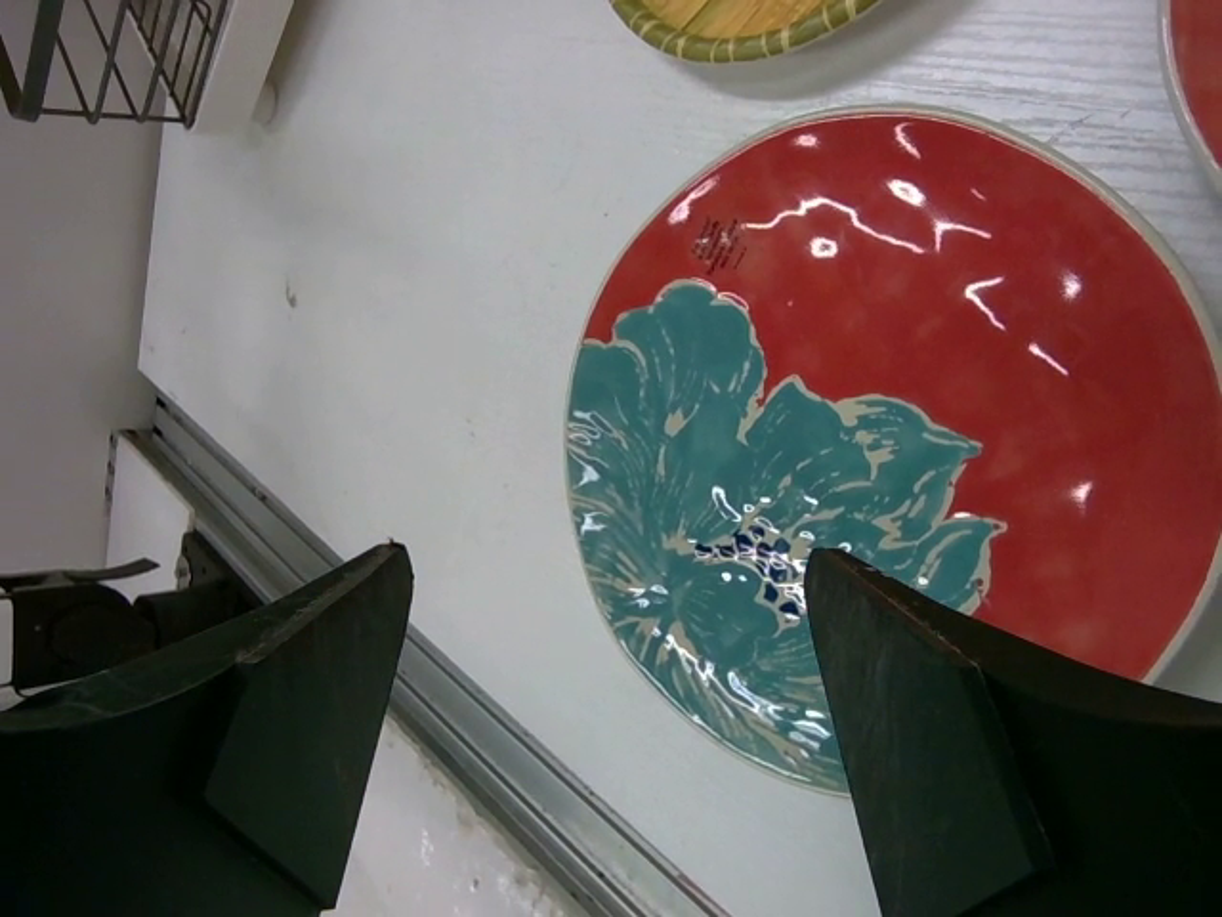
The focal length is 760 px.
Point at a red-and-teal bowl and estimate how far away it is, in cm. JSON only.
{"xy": [898, 423], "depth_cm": 23.5}
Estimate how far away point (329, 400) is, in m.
0.48
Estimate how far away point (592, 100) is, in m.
0.33
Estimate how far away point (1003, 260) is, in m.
0.21
